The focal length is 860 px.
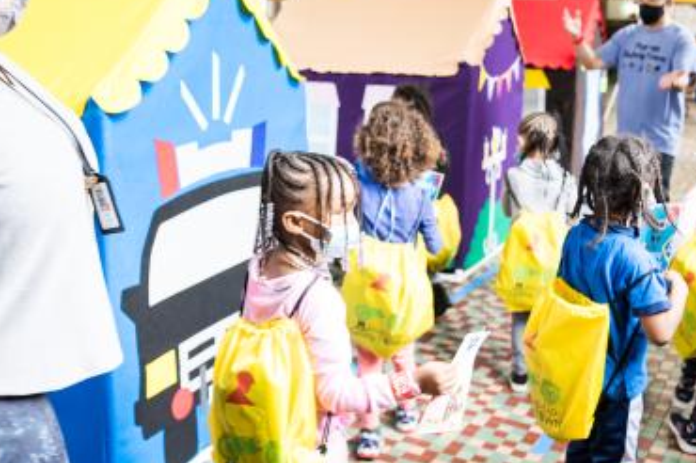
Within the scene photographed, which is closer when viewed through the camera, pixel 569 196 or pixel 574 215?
pixel 574 215

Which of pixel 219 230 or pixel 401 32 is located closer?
pixel 219 230

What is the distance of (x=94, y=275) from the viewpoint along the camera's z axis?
1346 millimetres

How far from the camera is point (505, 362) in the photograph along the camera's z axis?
3.56 m

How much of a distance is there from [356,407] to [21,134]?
75 cm

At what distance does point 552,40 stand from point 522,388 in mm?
3436

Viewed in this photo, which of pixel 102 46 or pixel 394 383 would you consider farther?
pixel 102 46

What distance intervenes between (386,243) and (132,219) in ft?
2.46

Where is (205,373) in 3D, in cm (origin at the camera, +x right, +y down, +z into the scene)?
(-43, 42, 258)

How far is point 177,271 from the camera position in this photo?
241cm

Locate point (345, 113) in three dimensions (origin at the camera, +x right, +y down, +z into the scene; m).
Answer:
(-0.02, -0.63, 4.55)

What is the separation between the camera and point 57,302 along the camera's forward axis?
1256 millimetres

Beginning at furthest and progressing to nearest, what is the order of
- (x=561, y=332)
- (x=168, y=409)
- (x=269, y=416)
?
(x=168, y=409) > (x=561, y=332) > (x=269, y=416)

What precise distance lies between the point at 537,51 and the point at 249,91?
3833 millimetres

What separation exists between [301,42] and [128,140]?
104 inches

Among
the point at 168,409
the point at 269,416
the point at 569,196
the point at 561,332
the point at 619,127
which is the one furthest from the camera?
the point at 619,127

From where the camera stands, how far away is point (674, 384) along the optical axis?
3391 mm

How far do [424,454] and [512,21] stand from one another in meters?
2.82

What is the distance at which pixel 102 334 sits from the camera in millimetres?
1346

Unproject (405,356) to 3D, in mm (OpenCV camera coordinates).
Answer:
(184, 400, 2765)

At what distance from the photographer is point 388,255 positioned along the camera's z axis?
8.19 feet

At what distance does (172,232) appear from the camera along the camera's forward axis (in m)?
2.36

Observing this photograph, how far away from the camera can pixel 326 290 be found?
1.56m
